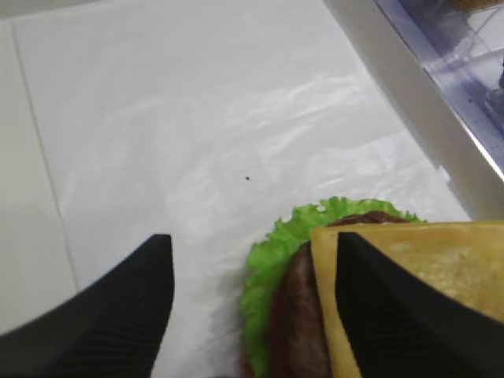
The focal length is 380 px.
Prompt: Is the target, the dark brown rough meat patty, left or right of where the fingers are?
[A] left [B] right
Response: [B] right

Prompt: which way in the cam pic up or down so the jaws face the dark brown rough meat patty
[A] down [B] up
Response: [A] down

